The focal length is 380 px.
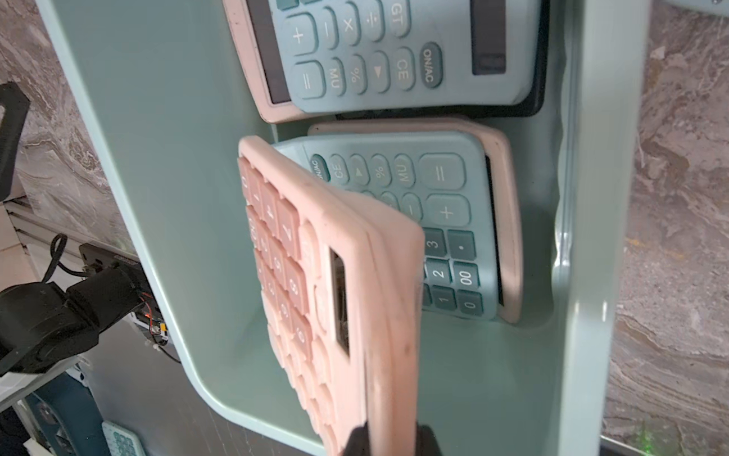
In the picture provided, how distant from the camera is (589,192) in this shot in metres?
0.088

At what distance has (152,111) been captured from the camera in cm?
20.0

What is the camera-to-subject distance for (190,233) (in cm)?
21.5

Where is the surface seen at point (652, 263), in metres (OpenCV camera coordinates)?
(0.175, 0.020, 0.213)

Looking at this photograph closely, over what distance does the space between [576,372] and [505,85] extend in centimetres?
10.5

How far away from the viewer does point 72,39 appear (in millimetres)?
173

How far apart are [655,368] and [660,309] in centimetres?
4.3

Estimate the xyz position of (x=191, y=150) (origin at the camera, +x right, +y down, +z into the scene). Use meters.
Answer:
(-0.093, -0.040, 0.216)

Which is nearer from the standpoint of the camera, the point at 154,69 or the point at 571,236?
the point at 571,236

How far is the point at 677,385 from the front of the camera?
0.232 m

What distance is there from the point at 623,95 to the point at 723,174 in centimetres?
16.7

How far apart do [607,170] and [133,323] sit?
0.665 metres

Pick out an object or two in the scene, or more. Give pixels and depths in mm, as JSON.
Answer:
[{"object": "satin-smooth aqua plastic storage box", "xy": [607, 248], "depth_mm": 90}]

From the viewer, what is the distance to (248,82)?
23.5 cm

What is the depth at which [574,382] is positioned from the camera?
0.352 feet

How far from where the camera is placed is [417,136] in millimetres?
182

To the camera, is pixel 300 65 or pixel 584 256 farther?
pixel 300 65

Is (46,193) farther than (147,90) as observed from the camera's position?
Yes
